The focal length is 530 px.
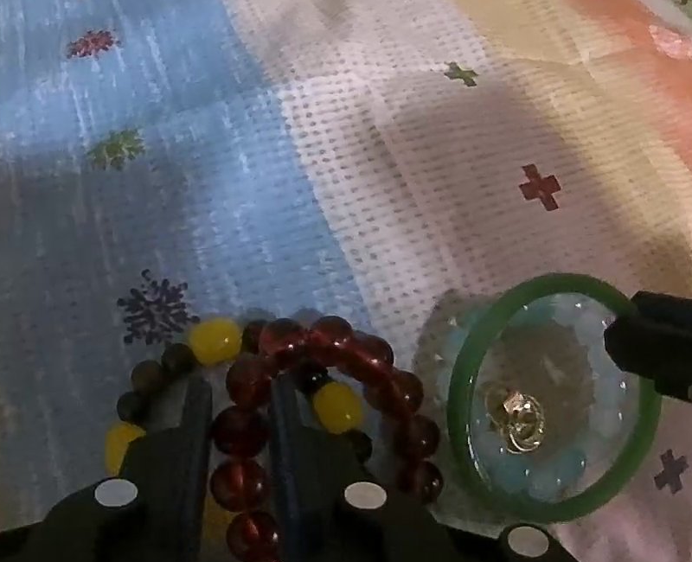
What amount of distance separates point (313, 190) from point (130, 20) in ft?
0.37

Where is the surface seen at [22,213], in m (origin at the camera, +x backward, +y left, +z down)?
(-0.145, 0.102, -0.021)

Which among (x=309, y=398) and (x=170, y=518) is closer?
(x=170, y=518)

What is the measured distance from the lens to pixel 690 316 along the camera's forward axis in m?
0.13

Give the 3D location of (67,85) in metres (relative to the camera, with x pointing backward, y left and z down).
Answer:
(-0.169, 0.101, -0.074)

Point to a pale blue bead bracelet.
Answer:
(541, 478)

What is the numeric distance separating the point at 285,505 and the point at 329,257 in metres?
0.09

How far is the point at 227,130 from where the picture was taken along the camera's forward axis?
0.564 feet

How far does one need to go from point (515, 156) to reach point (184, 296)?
0.13 meters

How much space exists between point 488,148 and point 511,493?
12.2 centimetres

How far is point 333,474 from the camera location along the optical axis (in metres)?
0.08

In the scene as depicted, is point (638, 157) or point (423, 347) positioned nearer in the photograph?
point (423, 347)

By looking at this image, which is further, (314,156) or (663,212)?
(663,212)

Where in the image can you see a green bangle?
(490, 335)

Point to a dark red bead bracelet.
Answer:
[317,353]

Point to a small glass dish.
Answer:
(555, 358)

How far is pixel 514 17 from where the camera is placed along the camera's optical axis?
23.8 centimetres

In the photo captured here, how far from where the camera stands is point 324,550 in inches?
2.66

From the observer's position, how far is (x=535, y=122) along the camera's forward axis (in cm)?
20.6

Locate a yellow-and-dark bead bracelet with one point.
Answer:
(214,341)

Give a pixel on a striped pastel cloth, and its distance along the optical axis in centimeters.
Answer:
(317,128), 18.0 centimeters

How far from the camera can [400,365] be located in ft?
0.50

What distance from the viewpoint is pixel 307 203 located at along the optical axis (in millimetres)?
168
